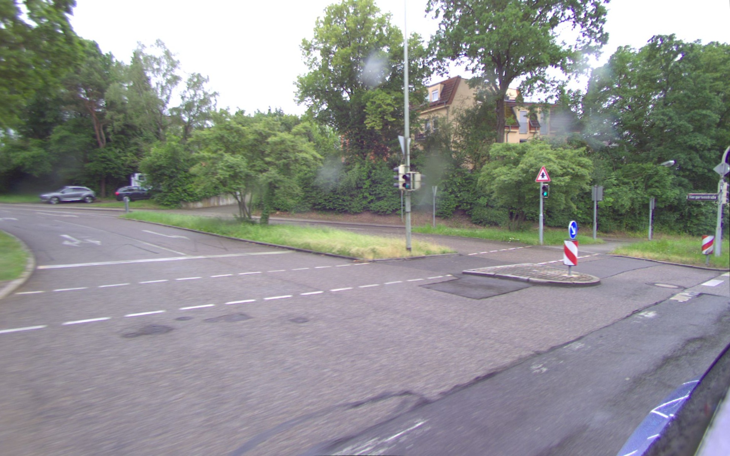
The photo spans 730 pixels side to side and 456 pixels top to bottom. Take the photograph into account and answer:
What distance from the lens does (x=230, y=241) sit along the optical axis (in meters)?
16.0

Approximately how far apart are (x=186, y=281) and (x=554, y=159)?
17073 millimetres

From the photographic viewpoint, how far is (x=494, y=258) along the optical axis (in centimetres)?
1321

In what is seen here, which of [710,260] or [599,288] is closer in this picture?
[599,288]

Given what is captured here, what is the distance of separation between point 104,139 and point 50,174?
6.80m

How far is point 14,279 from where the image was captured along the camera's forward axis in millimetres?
7338

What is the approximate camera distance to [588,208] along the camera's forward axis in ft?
96.6

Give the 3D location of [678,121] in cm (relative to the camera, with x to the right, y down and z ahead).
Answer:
(2448, -760, 2903)

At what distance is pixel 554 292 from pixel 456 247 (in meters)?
8.09

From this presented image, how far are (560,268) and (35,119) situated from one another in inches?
2019

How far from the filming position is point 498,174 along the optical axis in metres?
21.4

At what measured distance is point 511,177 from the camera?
758 inches

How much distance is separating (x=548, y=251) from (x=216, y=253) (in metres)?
12.5

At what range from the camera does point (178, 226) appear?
21.0m

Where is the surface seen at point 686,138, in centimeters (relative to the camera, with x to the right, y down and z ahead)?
(2465, -620, 2849)

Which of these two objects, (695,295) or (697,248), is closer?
(695,295)

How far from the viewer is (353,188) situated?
32.0 m

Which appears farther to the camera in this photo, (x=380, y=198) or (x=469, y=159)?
(x=469, y=159)

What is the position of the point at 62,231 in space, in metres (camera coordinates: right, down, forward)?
(-14.21, 0.39, 17.99)

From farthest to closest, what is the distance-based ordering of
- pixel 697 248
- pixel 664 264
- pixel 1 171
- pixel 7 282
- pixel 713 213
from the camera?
pixel 1 171, pixel 713 213, pixel 697 248, pixel 664 264, pixel 7 282

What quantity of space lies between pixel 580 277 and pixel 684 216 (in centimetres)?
3199

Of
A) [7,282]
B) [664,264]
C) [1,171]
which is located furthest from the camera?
[1,171]

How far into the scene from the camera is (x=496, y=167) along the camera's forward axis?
20.8 metres
